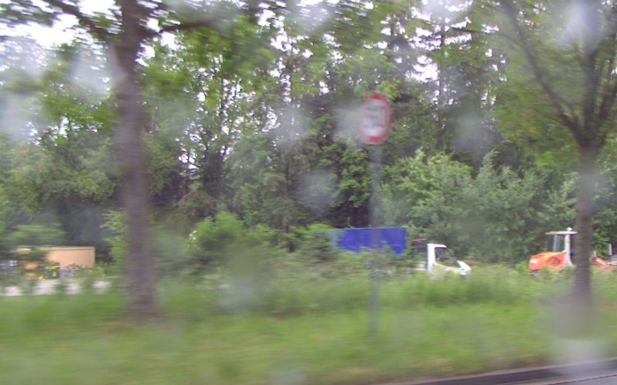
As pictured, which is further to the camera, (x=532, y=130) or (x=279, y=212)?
(x=279, y=212)

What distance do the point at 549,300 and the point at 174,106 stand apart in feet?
28.2

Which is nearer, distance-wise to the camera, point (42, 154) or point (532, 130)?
point (532, 130)

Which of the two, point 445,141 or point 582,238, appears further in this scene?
point 445,141

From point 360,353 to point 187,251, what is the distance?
25.6ft

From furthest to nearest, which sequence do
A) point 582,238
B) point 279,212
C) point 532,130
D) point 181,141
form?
point 181,141
point 279,212
point 532,130
point 582,238

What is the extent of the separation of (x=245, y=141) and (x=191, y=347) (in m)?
36.9

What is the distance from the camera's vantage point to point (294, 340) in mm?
6692

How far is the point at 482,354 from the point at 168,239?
866 cm

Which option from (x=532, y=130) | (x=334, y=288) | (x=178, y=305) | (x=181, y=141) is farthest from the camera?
(x=181, y=141)

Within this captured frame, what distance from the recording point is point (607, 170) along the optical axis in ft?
112

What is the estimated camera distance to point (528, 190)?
32794 mm

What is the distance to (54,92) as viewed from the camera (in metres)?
11.4

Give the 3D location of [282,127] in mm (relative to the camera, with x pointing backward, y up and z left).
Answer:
(-43733, 4490, 1869)

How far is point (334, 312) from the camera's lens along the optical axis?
8.91 m

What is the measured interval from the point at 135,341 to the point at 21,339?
121cm

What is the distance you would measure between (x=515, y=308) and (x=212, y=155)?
45164 mm

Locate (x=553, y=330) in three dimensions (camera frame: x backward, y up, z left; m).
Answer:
(-8.01, -1.83, -3.39)

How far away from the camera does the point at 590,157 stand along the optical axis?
12.1 meters

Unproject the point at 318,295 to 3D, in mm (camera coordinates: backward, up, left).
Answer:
(-9868, -1677, -167)

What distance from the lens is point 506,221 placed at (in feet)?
110

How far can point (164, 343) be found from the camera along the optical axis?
6.52 m

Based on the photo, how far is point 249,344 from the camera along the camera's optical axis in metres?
6.46
